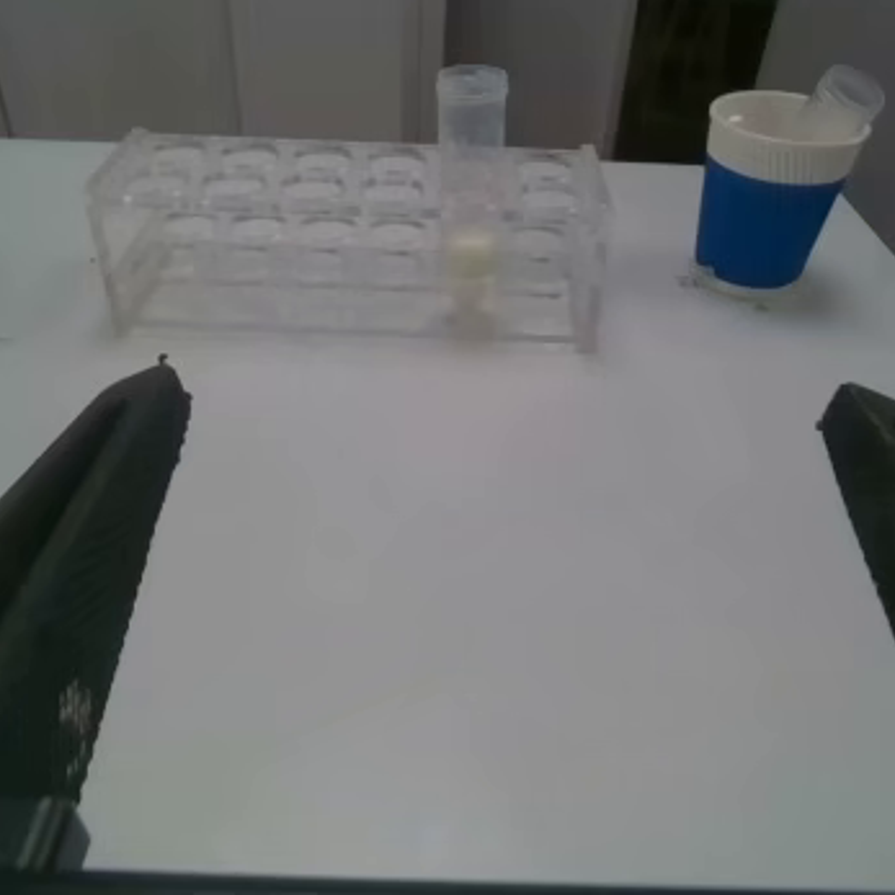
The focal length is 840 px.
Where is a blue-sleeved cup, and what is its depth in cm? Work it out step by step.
Pixel: (777, 174)
Opposite edges: (715, 282), (801, 95)
Apparent span = sqrt((801 - 715)**2 + (282 - 95)**2) = 206 px
True span ~ 10.6 cm
Distance = focal length * true span / apparent span = 840 * 10.6 / 206 = 43.2 cm
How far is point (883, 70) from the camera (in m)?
1.390
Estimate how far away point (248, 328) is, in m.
0.419
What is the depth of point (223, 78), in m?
1.308
